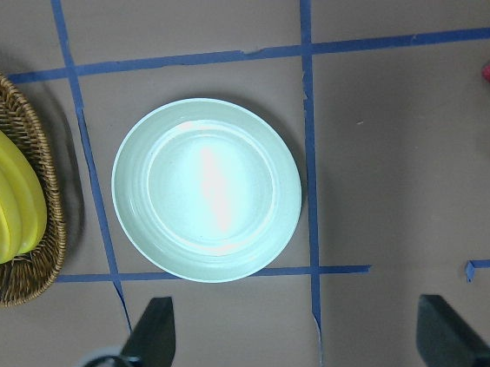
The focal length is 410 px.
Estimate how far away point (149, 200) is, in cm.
43.9
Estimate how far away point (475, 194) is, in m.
0.421
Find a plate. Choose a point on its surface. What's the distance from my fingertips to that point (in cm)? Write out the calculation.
Where the fingertips would meet: at (294, 305), depth ≈ 15.9 cm
Plate: at (208, 186), depth ≈ 43.2 cm
Ahead = object depth − fingertip depth = 43.2 − 15.9 = 27.3 cm
Right of the fingertips ≈ -7.3 cm
Down from the fingertips ≈ -6.0 cm
Straight-line distance = √(ahead² + right² + down²) = √(27.3² + (-7.3)² + (-6.0)²) = 28.9 cm
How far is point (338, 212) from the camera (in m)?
0.438
